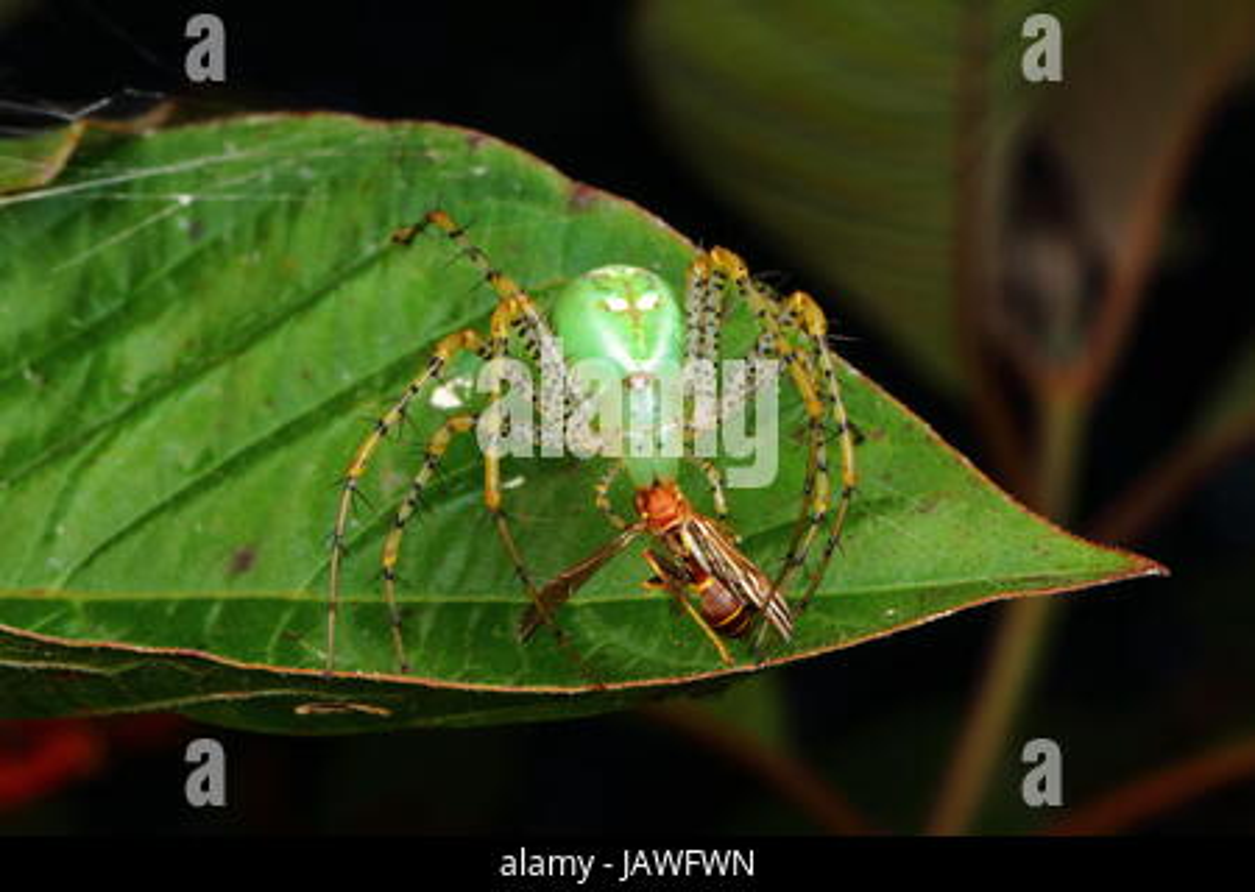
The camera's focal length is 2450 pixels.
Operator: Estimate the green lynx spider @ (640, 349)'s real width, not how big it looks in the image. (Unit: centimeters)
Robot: 3.3 cm
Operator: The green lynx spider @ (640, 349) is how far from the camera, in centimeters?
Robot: 17.3 cm
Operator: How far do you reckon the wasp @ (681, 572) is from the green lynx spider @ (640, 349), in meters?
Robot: 0.026 m
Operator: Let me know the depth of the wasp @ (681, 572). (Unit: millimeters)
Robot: 152 mm
